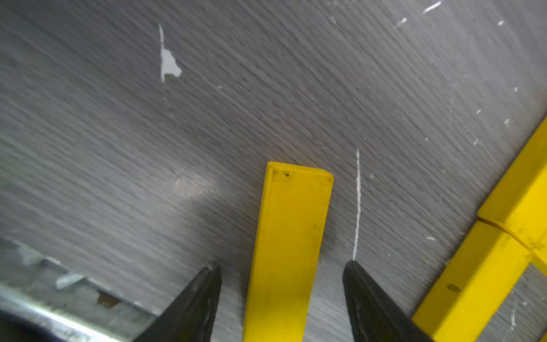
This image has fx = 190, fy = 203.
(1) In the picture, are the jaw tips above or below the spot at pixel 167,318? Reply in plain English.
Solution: The jaw tips appear above the spot at pixel 167,318 in the picture.
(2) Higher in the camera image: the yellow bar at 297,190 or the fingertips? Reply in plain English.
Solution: The yellow bar at 297,190 is higher in the camera image.
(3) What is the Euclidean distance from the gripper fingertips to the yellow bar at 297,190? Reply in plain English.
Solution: That's about 4.6 centimetres.
